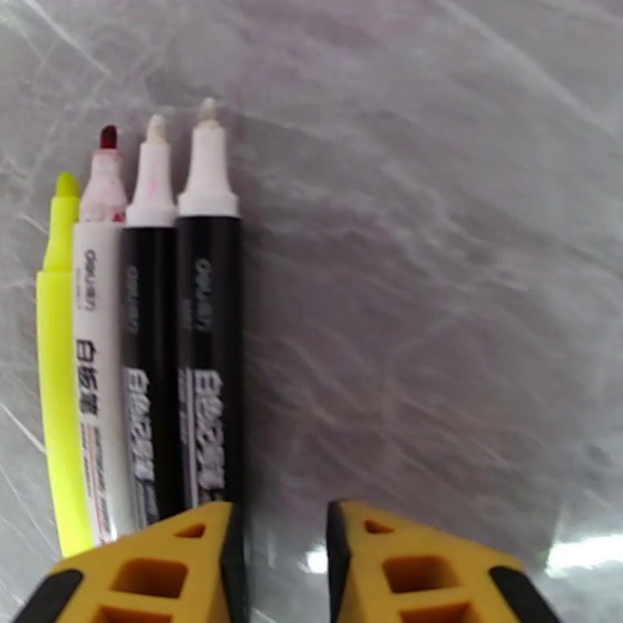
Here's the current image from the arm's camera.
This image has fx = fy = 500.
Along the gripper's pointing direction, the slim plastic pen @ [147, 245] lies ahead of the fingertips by 4 centimetres.
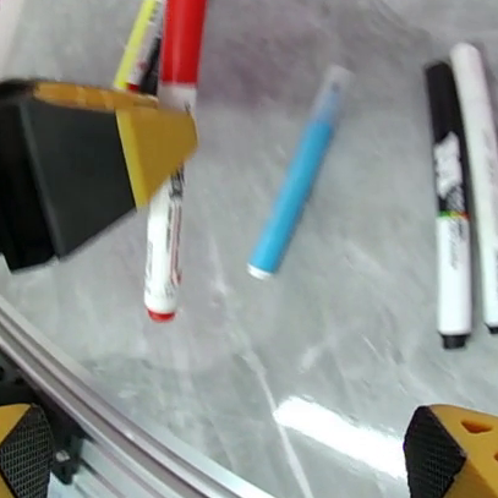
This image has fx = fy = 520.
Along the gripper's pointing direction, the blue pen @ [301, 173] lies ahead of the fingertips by 21 centimetres.
